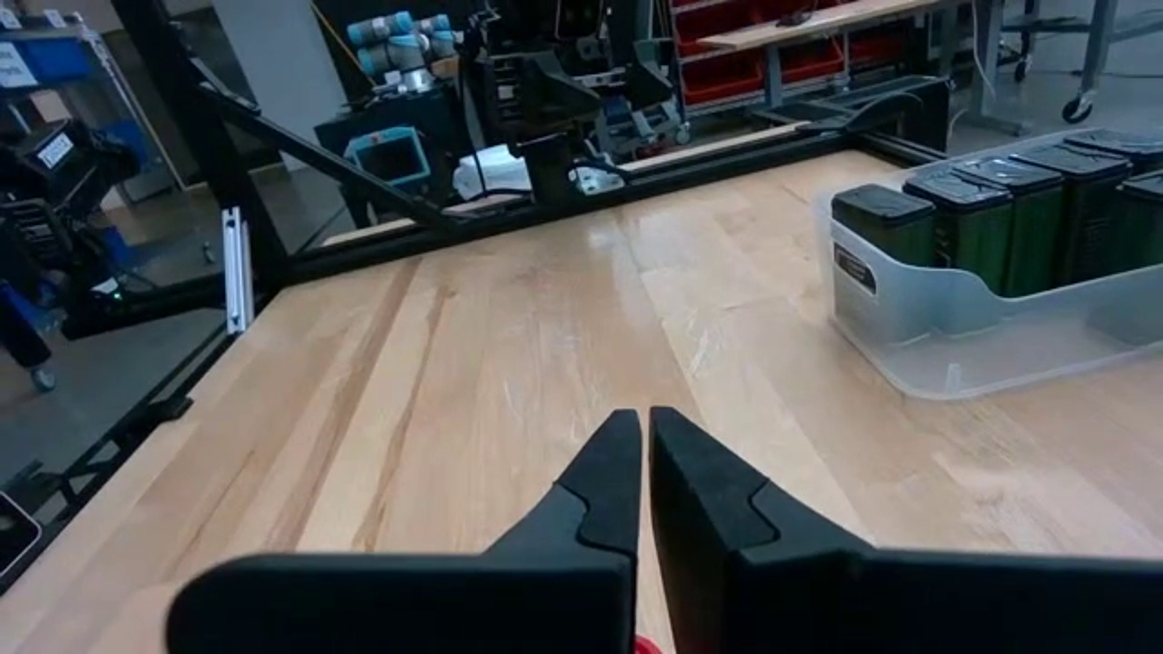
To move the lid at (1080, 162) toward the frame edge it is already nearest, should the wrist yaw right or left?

Left.

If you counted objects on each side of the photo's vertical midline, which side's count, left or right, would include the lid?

Right.

